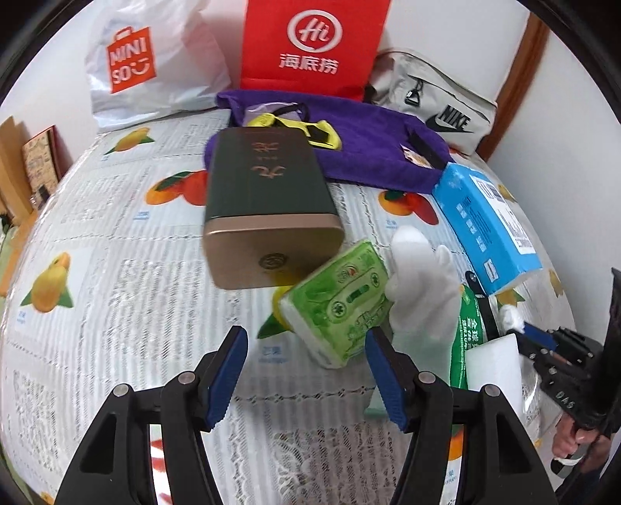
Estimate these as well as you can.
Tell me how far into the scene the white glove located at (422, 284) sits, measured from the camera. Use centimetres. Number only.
12.6
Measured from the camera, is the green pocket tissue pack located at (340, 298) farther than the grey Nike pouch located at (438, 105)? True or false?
False.
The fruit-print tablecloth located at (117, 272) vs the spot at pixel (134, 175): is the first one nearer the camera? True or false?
True.
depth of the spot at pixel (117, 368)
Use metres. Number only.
0.112
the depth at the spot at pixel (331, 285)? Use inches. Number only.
5.3
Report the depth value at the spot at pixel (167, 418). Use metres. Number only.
0.052
